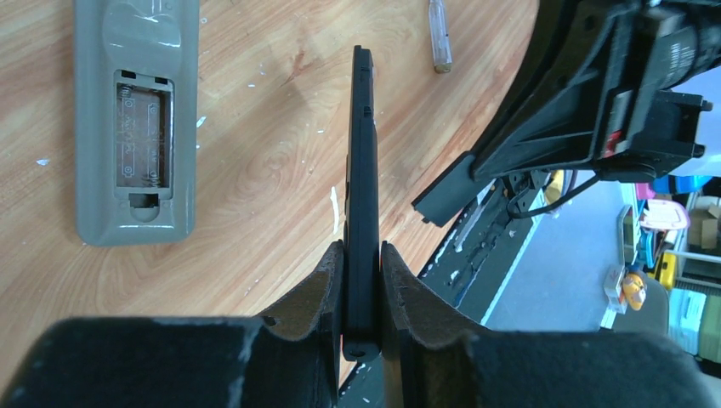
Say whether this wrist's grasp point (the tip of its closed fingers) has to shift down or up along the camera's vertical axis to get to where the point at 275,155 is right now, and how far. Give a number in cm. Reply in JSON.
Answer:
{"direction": "up", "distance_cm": 5.0}

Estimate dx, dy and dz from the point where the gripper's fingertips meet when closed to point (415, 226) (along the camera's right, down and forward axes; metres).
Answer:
(0.044, -0.001, 0.177)

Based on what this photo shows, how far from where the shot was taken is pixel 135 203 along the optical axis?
0.548 feet

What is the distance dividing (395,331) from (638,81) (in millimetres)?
223

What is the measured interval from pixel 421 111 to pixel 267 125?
0.145m

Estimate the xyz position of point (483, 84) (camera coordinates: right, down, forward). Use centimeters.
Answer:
(11.9, -12.6, 37.6)

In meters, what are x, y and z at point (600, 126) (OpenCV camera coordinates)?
(0.147, -0.051, 0.230)

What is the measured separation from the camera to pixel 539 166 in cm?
25.5

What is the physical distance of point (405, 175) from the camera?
1.021 ft

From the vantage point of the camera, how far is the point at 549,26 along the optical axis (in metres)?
0.217

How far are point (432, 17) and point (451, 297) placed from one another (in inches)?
10.36

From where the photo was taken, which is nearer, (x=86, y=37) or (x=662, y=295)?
(x=86, y=37)

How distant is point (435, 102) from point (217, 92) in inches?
7.63

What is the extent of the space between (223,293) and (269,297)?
0.101 feet

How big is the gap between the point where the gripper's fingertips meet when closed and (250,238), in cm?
10.3

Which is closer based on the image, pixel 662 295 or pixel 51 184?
pixel 51 184

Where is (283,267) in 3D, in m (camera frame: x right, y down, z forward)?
(-0.055, 0.039, 0.242)

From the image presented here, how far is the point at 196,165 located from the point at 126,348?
0.186 metres

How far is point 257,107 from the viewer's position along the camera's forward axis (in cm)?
22.0

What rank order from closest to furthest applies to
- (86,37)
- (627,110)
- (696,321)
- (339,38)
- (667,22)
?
(86,37)
(667,22)
(627,110)
(339,38)
(696,321)

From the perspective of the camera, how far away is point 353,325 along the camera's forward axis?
10.9 centimetres

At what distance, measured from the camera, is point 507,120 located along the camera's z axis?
0.244 m

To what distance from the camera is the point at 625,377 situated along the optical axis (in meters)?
0.032

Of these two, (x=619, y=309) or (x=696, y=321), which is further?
(x=696, y=321)

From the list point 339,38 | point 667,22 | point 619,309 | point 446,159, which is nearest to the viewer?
point 667,22

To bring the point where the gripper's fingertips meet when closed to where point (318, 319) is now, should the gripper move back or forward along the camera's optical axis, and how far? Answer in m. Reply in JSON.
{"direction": "back", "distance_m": 0.074}

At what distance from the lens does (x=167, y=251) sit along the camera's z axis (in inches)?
7.67
